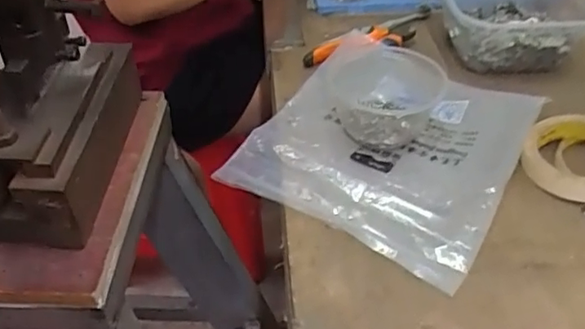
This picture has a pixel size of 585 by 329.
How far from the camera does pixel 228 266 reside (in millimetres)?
878

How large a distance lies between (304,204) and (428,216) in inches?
4.26

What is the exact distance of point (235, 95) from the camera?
1.08 m

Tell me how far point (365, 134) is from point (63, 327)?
0.34 meters

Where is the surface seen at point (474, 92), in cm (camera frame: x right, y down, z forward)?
(19.5, -7.7, 61.0)

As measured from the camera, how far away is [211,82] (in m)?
1.03

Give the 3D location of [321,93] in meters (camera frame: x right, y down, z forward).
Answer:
(0.030, -0.075, 0.600)

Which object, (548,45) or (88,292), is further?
(548,45)

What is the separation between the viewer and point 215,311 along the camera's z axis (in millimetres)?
1028

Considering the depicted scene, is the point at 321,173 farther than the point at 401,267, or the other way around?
the point at 321,173

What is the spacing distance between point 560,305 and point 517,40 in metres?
0.31

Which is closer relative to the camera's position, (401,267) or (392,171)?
(401,267)

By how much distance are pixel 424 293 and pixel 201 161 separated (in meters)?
0.68

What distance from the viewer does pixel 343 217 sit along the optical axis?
1.633ft

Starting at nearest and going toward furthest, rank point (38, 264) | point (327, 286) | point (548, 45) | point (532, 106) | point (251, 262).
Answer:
point (327, 286) → point (38, 264) → point (532, 106) → point (548, 45) → point (251, 262)

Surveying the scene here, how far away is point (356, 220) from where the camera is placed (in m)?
0.50

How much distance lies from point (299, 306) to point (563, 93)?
433 millimetres

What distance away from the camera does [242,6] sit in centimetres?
101.6

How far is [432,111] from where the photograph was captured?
1.939ft

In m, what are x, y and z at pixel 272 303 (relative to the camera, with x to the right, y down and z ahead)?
(-0.043, 0.303, 1.270)

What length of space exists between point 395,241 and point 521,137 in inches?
6.87

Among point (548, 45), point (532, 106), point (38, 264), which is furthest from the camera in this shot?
point (548, 45)

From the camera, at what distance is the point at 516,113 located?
56.7cm
